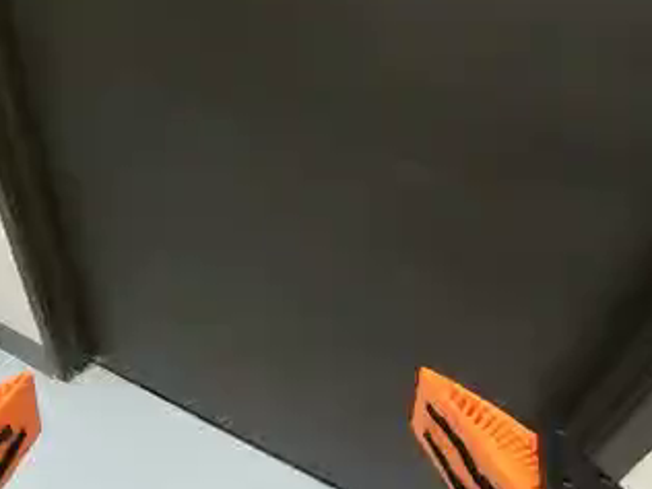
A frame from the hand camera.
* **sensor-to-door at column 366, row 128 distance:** 23.0 inches.
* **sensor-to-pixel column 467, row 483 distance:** 6.0 inches.
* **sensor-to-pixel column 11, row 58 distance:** 27.7 inches.
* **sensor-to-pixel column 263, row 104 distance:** 24.0 inches.
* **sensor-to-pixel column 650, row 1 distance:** 17.7 inches.
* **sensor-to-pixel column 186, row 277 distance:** 33.6 inches.
